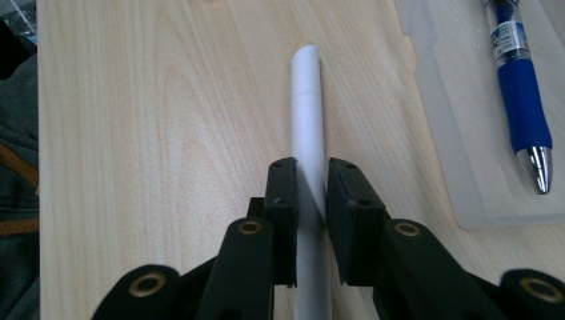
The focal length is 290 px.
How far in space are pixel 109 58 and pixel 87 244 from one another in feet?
0.31

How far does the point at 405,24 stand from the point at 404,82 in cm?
3.4

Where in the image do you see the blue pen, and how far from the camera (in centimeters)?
(523, 100), 11.4 centimeters

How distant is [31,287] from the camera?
0.606 ft

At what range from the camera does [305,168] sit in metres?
0.10

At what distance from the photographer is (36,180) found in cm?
22.3

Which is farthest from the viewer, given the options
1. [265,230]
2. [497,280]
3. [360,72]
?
[360,72]

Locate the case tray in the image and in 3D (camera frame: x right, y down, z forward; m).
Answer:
[452, 140], at (0.071, -0.008, 0.120)

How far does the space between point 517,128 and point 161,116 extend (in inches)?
5.93

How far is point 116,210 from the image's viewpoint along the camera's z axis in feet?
0.40

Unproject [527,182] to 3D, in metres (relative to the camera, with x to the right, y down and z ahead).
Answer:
(0.095, 0.008, 0.112)

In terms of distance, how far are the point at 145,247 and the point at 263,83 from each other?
0.09 m

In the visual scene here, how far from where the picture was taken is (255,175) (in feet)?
0.40

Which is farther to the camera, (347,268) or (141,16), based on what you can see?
(141,16)

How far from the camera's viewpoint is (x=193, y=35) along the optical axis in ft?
0.50

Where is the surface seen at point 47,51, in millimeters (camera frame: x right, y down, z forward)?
(-127, -59, 155)

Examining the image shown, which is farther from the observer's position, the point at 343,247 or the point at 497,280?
the point at 497,280

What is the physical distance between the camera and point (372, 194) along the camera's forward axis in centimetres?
7.7

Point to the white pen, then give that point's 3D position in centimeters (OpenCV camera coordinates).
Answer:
(307,114), at (1.0, -1.8, 10.8)

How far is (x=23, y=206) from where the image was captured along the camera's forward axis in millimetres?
217
